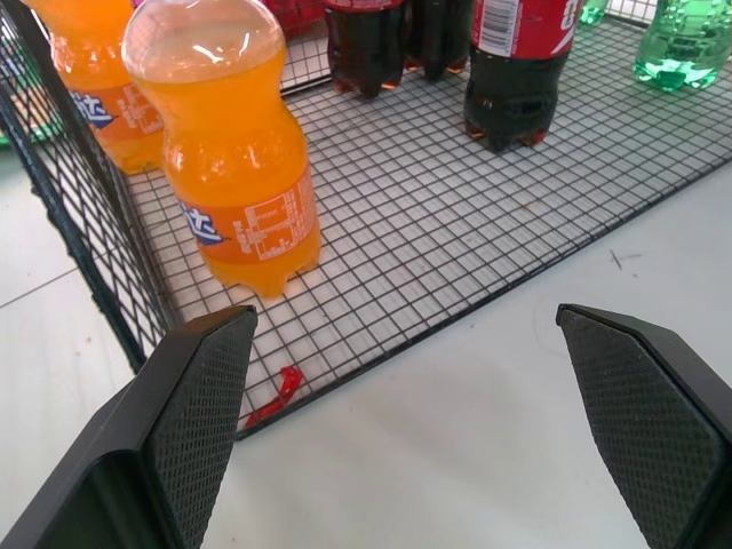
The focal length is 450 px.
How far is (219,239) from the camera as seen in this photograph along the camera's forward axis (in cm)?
20.3

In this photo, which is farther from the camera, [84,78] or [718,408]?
[84,78]

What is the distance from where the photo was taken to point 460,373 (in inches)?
7.97

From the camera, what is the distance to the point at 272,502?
171 millimetres

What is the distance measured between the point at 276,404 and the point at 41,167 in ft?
0.414

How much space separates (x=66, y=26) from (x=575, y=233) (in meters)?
0.304

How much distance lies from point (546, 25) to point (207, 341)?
254mm

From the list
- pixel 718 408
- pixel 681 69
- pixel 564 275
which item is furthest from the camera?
pixel 681 69

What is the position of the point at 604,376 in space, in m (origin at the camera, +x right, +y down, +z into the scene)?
(0.046, 0.019, 0.086)

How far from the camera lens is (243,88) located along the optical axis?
163 mm

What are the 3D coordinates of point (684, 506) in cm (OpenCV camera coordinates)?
(4.6, 3.3, 6.4)

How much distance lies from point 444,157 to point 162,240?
7.43 inches

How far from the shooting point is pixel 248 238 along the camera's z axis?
20.3 centimetres

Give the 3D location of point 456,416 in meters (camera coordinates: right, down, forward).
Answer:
(0.038, 0.059, 0.189)

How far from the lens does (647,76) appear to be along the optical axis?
0.347 m

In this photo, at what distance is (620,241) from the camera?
24.8 cm

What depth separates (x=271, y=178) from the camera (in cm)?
18.9

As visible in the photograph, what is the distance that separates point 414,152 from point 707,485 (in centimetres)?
27.9

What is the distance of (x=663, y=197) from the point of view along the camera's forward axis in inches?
10.46

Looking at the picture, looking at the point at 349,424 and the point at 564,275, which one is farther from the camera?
the point at 564,275

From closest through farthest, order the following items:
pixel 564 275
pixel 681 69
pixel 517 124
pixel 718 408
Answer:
pixel 718 408, pixel 564 275, pixel 517 124, pixel 681 69

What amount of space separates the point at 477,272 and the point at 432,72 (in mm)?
210

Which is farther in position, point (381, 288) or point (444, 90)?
point (444, 90)
